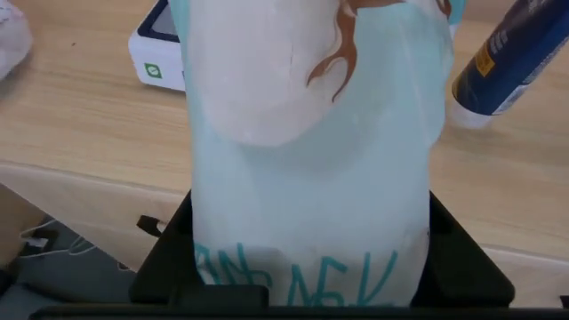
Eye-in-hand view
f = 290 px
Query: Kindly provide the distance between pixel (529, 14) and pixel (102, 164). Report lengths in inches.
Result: approximately 15.7 inches
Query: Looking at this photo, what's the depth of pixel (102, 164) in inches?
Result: approximately 11.4 inches
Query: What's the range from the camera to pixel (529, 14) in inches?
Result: approximately 9.2 inches
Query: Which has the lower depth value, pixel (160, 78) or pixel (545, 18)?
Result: pixel (545, 18)
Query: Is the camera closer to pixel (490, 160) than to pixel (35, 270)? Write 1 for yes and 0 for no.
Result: 1
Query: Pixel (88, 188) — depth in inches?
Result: approximately 11.1 inches
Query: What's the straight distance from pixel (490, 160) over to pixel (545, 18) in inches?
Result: approximately 5.2 inches
